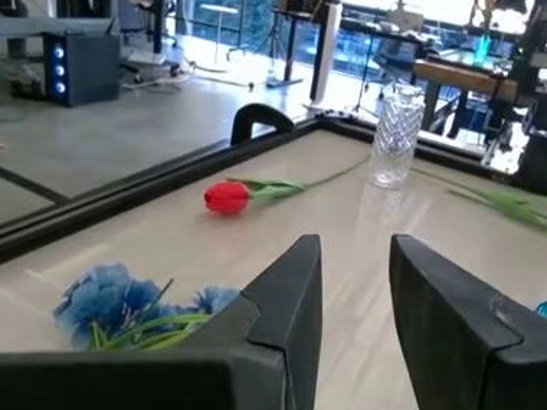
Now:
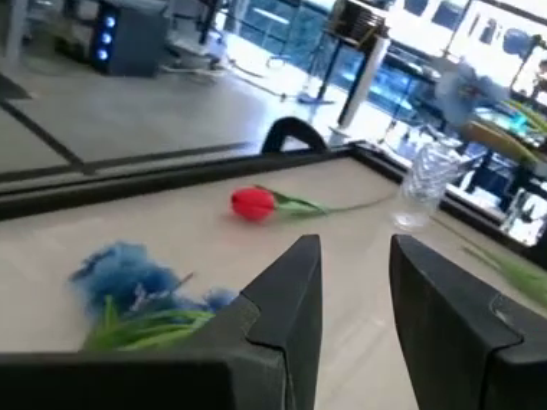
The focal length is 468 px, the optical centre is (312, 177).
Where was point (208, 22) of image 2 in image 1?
[158, 29]
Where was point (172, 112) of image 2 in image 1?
[144, 128]
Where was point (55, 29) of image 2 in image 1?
[6, 73]
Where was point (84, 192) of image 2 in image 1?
[59, 224]
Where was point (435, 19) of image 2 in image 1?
out of view
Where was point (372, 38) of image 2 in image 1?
[323, 7]
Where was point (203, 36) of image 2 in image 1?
[157, 45]
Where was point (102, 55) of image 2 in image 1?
[60, 88]
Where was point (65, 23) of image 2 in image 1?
[14, 65]
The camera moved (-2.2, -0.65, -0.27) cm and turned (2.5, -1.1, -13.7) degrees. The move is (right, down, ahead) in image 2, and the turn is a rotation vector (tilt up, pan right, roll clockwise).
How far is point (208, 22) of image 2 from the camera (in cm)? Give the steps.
In image 1: (158, 29)
Lens distortion: small
Without the rotation = (158, 29) rotated by (-2.5, 1.1, 13.7) degrees = (206, 21)
Parallax in x = 206 - 208 = -2 px, too small to triangulate
Estimated depth ~ 441.5 cm
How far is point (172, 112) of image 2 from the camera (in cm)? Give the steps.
In image 1: (144, 128)
Lens distortion: small
Without the rotation = (144, 128) rotated by (-2.5, 1.1, 13.7) degrees = (169, 112)
Parallax in x = 169 - 172 = -3 px, too small to triangulate
Estimated depth ~ 321.5 cm
